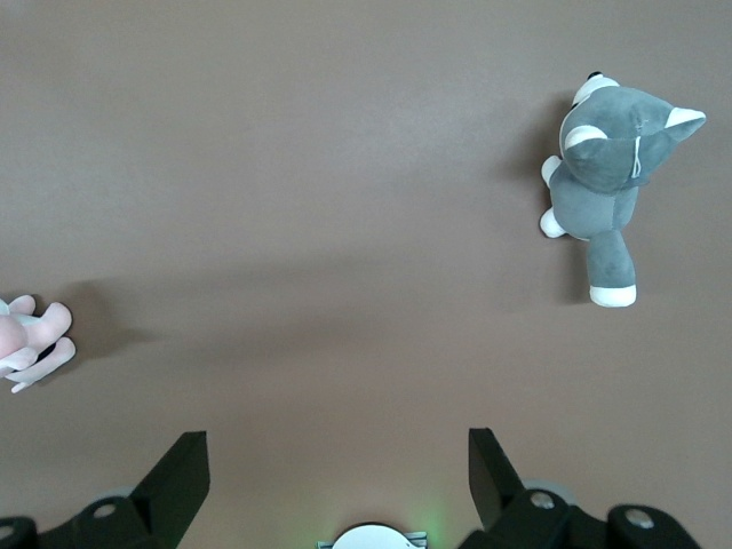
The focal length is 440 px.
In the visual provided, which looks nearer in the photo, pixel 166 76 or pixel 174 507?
pixel 174 507

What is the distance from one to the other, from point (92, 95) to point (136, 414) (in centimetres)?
47.8

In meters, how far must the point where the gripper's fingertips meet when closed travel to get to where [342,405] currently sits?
0.542

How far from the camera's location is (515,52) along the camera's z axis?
1.897ft

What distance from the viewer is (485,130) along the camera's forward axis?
0.600m

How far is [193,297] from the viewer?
656mm

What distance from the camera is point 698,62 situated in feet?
1.881

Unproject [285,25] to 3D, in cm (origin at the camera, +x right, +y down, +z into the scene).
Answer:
(-11.0, -33.0, 57.8)

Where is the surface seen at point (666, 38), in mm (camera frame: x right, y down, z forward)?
(386, -309, 569)

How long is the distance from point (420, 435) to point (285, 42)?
601 mm

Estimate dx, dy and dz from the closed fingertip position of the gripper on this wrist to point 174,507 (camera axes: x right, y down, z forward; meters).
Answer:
(-0.044, 0.005, -0.041)

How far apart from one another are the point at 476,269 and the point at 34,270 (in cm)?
65.2

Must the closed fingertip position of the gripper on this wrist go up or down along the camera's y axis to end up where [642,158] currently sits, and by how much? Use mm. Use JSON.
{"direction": "up", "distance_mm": 184}

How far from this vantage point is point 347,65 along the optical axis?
1.925 ft

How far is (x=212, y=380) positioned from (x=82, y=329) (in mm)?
210

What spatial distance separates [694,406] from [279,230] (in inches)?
26.79

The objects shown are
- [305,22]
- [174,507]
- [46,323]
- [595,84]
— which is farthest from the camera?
[46,323]

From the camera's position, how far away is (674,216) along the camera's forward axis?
0.613 m

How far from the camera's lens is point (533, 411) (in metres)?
0.680

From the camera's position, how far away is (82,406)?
69.5cm

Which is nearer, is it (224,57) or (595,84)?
(595,84)

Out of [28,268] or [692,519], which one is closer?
[28,268]

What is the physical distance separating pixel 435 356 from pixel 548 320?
0.572 feet

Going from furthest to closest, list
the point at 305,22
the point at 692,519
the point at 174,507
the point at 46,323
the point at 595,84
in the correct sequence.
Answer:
the point at 692,519
the point at 46,323
the point at 305,22
the point at 595,84
the point at 174,507

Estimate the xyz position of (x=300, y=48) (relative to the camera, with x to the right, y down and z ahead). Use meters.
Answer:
(-0.091, -0.302, 0.584)

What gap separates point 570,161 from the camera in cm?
49.4

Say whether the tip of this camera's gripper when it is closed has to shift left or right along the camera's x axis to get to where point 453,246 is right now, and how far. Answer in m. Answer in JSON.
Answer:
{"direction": "right", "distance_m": 0.132}
